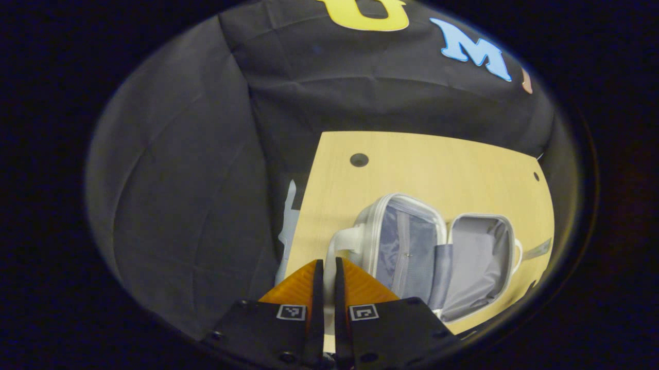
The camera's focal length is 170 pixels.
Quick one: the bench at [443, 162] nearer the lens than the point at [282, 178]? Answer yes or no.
Yes.

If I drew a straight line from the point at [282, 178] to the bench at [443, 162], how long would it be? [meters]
1.027 meters.

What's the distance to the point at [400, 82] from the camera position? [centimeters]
54.6 centimeters.

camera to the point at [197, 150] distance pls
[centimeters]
48.9 centimeters.

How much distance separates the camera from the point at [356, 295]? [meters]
0.080 meters.

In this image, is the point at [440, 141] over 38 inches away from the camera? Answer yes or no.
No.

